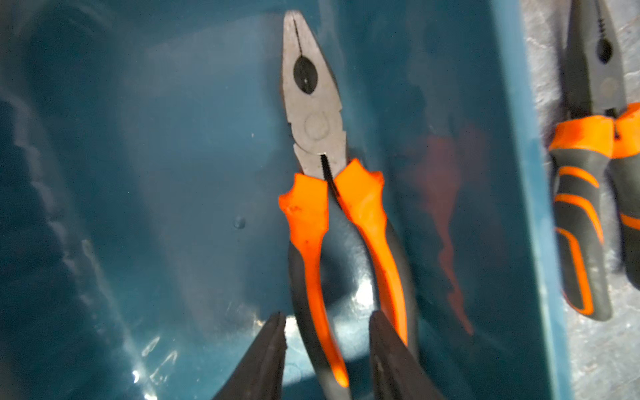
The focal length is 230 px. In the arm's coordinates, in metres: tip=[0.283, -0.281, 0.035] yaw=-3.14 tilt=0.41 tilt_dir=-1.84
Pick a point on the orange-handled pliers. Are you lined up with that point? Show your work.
Orange-handled pliers: pixel (310, 90)
Where the gripper would land: (323, 324)
Offset right in the image ≈ -0.004 m
Offset up in the image ≈ 0.090 m
Image right, in the arm's axes = (cos(yaw), sin(yaw)) = (cos(-3.14), sin(-3.14)) = (-1.000, -0.002)
Image up, in the arm's axes = (-sin(yaw), cos(yaw)) = (0.002, -1.000)
Move = offset right · image right + offset up · image up = -0.004 · (-1.000, -0.002) + 0.090 · (0.002, -1.000) = (0.004, -0.090) m
Goal = tip + move = (0.283, -0.281) + (0.004, -0.090) = (0.287, -0.371) m
Distance to move = √(0.004² + (-0.090)²) = 0.090 m
Lined up (within 0.02 m)? 0.090 ≥ 0.02, so no
